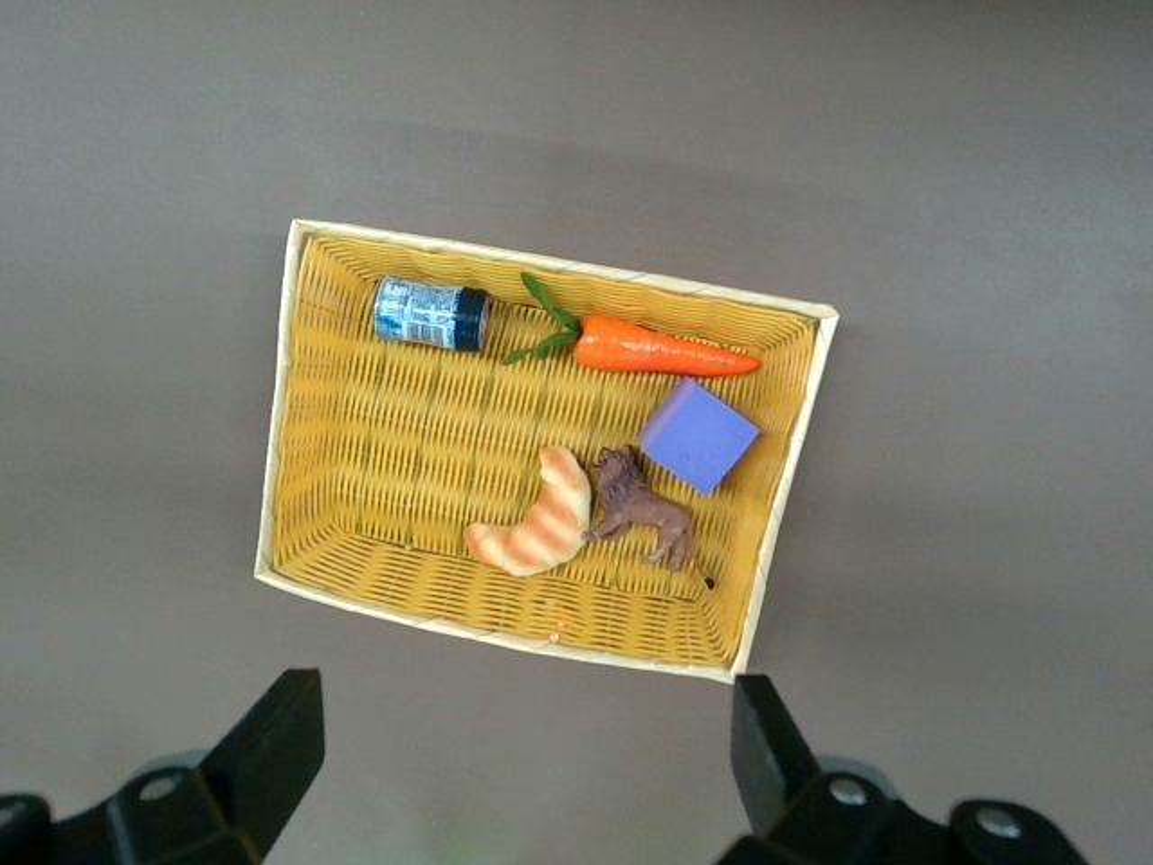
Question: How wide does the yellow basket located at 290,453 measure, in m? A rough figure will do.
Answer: Just about 0.38 meters.

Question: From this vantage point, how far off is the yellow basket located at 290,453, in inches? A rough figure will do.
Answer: I'd estimate 21 inches.

